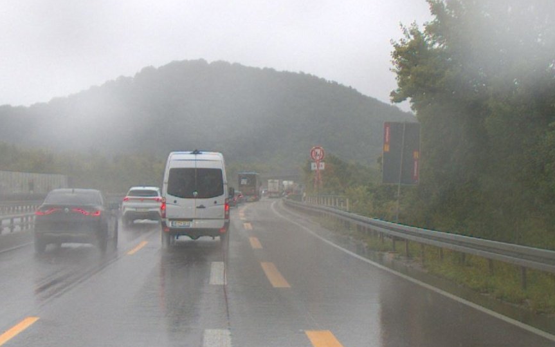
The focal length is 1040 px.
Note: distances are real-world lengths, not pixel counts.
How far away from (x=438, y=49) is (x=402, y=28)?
21.1ft

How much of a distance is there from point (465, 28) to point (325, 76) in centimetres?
1952

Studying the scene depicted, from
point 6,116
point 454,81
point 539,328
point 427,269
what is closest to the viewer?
point 539,328

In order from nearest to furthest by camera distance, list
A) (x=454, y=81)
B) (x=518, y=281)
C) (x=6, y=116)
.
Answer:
(x=518, y=281) < (x=454, y=81) < (x=6, y=116)

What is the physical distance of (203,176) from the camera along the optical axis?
94.1ft

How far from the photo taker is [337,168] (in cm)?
5415

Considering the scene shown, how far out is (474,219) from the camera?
35.0 metres

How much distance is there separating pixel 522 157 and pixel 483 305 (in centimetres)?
1630

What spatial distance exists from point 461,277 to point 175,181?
11.4 metres

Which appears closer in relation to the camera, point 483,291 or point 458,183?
point 483,291

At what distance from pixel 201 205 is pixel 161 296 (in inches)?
104

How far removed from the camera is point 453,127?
36.6 metres

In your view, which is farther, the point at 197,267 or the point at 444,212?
the point at 444,212

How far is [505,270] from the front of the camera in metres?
18.8

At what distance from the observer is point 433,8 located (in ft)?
115

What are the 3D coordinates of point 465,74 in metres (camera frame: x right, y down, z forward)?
(6.37, -3.21, 35.64)

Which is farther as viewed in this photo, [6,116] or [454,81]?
[6,116]

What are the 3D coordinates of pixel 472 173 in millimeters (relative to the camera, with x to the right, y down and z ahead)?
(6659, -3, 35830)

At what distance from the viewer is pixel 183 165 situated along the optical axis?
28.8m

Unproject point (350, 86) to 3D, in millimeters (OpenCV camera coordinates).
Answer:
(3791, -4268, 54037)

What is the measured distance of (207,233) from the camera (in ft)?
94.3

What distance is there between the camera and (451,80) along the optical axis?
3339cm

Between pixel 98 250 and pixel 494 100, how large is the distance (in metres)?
12.5
